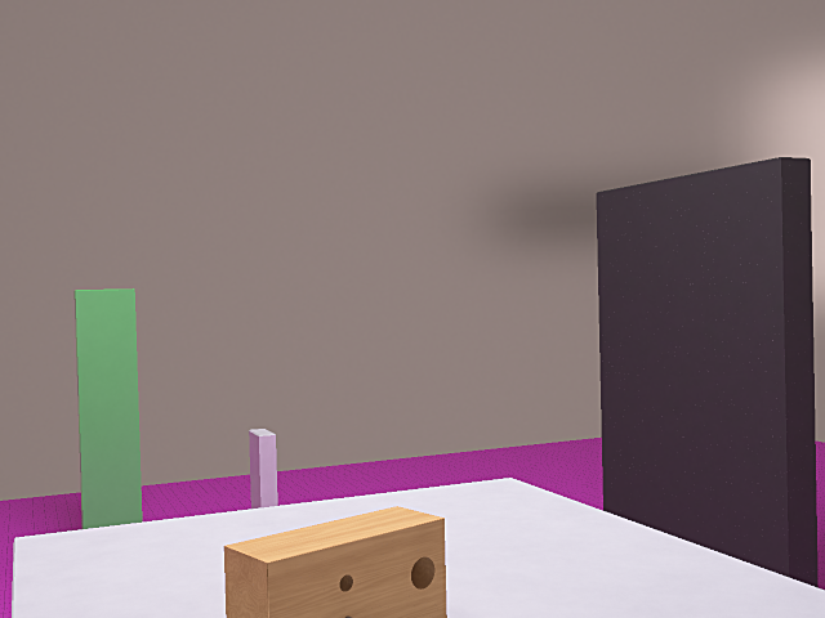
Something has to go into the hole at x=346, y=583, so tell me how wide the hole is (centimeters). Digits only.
1.4
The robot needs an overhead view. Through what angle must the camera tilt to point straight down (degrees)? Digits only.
89
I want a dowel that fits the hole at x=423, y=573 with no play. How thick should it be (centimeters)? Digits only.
2.9
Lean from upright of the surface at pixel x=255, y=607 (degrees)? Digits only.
0
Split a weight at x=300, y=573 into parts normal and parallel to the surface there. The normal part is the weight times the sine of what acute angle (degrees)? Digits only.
0
